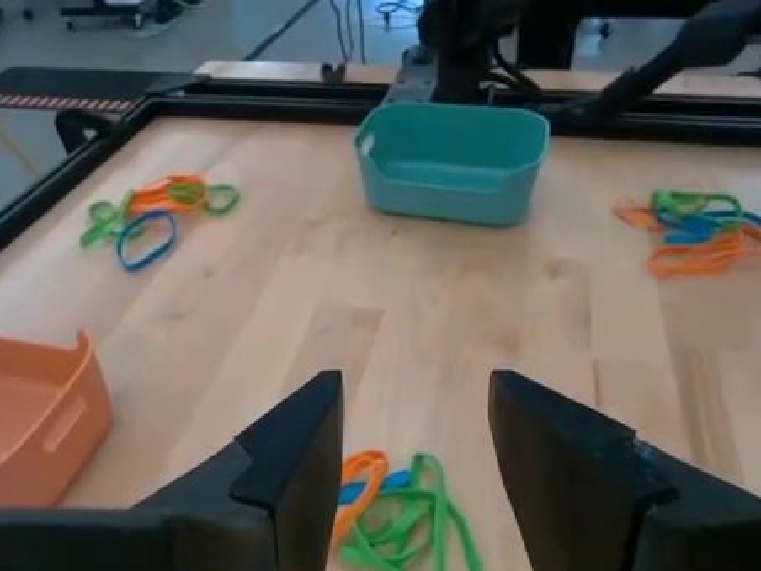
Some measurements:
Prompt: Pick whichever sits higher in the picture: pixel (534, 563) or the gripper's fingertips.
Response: the gripper's fingertips

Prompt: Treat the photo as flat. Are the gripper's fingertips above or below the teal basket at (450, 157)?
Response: below

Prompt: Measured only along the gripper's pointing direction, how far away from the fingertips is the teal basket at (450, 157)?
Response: approximately 42.4 centimetres

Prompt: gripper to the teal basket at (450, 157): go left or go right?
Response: right

